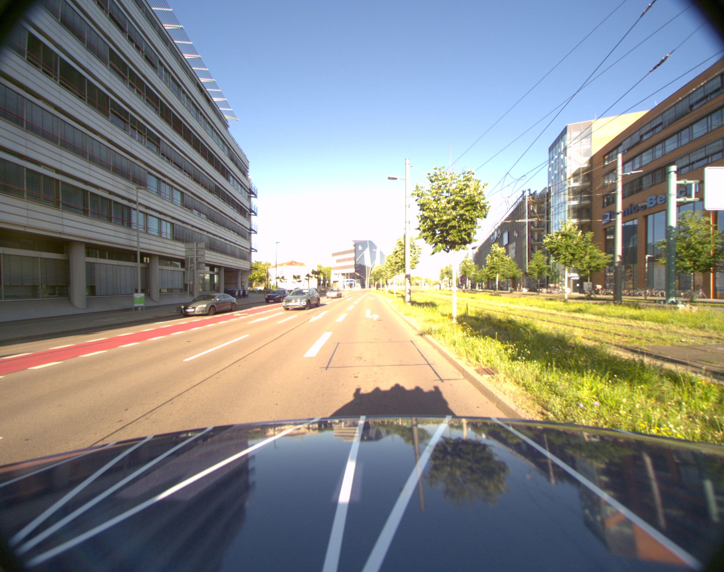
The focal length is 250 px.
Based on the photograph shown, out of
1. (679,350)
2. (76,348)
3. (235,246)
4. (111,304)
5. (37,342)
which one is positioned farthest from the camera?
(235,246)

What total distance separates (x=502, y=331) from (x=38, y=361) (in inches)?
533

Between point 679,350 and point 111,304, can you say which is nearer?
point 679,350

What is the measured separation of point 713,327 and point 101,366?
19.1m

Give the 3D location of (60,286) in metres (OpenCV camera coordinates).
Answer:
(-16.95, -0.14, 14.22)

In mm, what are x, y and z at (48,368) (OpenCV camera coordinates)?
(-7474, 1894, 6027)

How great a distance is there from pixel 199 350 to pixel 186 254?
1687cm

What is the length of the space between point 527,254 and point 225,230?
65.0 m

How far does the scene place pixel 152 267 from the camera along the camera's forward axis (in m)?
20.5

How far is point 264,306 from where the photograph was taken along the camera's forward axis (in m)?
23.8

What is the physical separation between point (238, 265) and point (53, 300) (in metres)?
22.7

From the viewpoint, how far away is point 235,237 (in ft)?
116

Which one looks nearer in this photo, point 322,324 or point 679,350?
point 679,350

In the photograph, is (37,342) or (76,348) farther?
(37,342)

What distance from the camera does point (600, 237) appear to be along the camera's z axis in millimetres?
41243

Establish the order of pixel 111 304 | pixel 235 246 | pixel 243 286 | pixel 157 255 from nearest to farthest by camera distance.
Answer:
pixel 111 304
pixel 157 255
pixel 235 246
pixel 243 286

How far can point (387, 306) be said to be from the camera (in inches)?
790

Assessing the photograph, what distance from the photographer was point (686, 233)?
70.2 ft

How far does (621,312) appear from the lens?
1428 centimetres

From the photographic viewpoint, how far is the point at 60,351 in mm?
7731

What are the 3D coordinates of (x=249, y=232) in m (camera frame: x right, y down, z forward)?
(-20.14, -9.95, 45.03)

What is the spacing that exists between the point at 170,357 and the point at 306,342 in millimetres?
3488

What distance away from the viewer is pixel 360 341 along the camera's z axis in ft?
25.3
